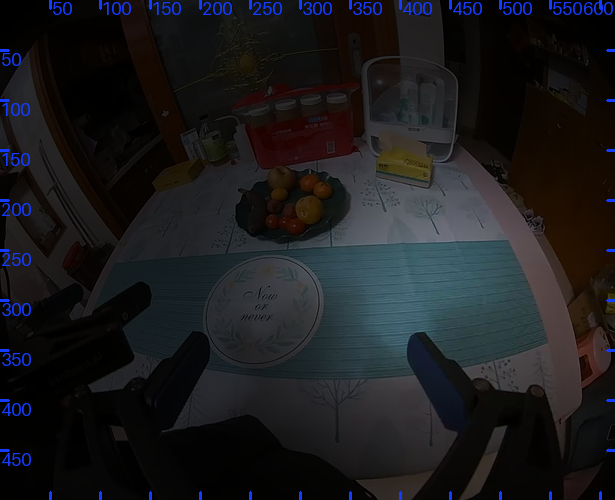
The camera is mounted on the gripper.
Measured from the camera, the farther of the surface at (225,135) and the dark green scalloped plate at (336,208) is the surface at (225,135).
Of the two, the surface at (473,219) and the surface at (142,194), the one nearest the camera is the surface at (473,219).
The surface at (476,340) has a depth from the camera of 27cm.
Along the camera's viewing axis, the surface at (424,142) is 50cm out.
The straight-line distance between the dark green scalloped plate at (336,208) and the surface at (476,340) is 34cm.
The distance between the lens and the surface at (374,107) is 49cm.
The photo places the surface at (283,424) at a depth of 25cm.
